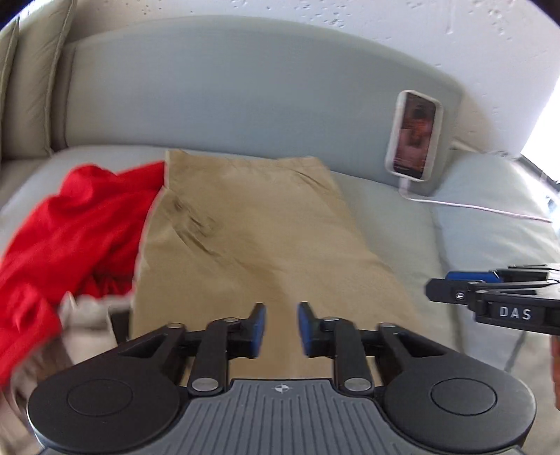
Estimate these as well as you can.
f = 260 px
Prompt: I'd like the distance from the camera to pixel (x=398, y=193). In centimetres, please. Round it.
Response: 43 centimetres

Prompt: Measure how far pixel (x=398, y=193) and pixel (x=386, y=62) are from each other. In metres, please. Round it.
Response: 0.25 metres

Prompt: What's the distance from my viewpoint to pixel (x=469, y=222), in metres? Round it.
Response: 0.34 metres

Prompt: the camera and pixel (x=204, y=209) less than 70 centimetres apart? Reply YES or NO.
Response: YES

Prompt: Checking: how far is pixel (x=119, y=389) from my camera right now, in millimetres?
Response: 50 millimetres

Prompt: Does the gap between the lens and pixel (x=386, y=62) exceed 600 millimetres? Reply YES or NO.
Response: NO

